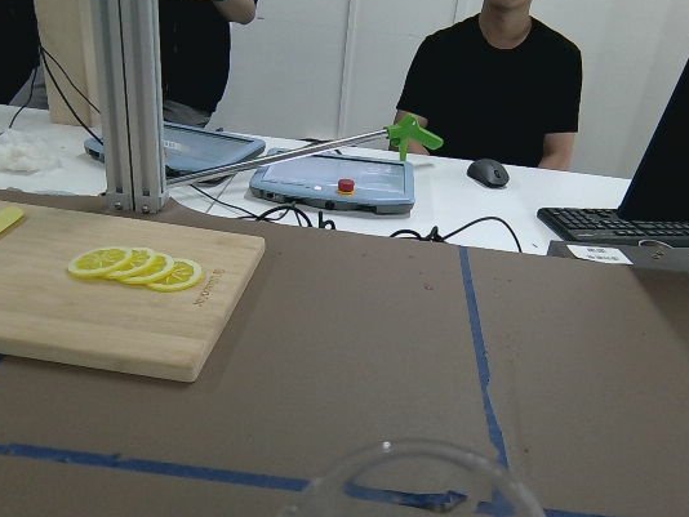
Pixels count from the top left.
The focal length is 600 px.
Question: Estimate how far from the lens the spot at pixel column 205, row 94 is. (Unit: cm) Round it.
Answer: Roughly 167 centimeters.

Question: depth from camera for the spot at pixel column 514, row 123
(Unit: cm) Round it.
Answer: Roughly 160 centimeters.

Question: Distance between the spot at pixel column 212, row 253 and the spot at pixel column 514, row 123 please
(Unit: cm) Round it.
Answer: Roughly 120 centimeters.

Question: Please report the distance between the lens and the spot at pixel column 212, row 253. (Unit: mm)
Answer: Roughly 629 millimeters.

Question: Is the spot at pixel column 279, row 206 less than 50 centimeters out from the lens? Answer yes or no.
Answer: No.

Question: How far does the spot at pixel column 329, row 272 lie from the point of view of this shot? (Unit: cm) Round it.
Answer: Roughly 65 centimeters.

